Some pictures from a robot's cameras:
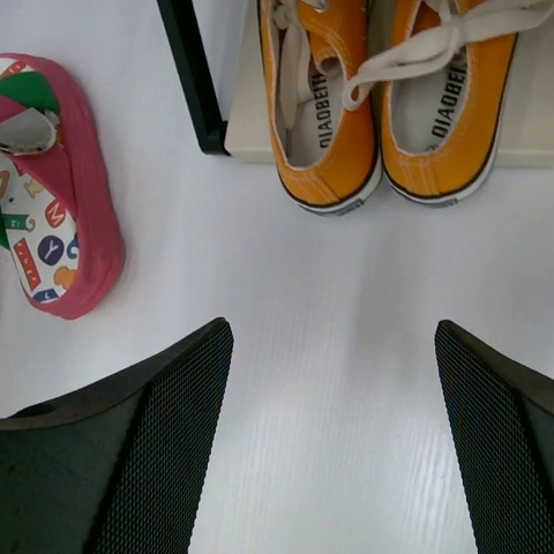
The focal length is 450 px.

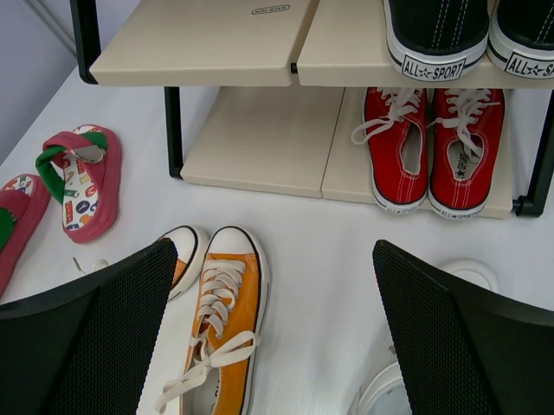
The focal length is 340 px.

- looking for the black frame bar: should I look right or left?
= right
